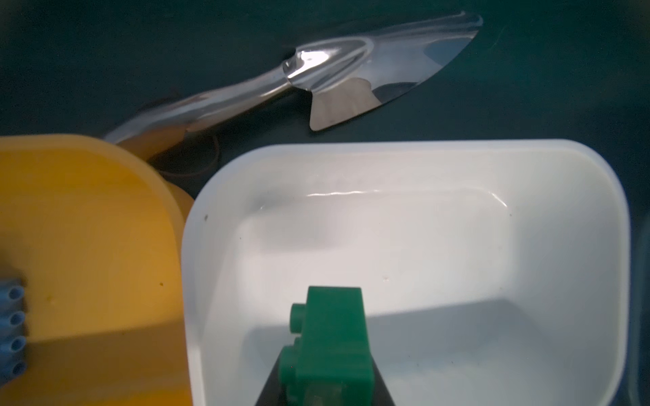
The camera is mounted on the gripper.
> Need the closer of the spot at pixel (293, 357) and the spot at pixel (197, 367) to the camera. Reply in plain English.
Of the spot at pixel (293, 357) and the spot at pixel (197, 367), the camera is closer to the spot at pixel (293, 357).
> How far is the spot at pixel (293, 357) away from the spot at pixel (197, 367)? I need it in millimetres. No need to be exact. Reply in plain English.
The vector from the spot at pixel (293, 357) to the spot at pixel (197, 367) has a length of 69 millimeters.
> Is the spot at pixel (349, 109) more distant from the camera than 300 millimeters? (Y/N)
N.
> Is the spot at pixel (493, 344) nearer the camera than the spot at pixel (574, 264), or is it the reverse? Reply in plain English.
Of the spot at pixel (493, 344) and the spot at pixel (574, 264), nearest the camera position is the spot at pixel (574, 264).
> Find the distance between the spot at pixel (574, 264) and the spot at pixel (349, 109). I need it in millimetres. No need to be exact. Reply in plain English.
The spot at pixel (574, 264) and the spot at pixel (349, 109) sit about 176 millimeters from each other.
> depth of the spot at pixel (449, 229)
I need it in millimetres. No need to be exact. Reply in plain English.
The estimated depth of the spot at pixel (449, 229) from the camera is 187 millimeters.
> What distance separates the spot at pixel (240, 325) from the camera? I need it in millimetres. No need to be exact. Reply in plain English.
The scene depth at the spot at pixel (240, 325) is 162 millimeters.
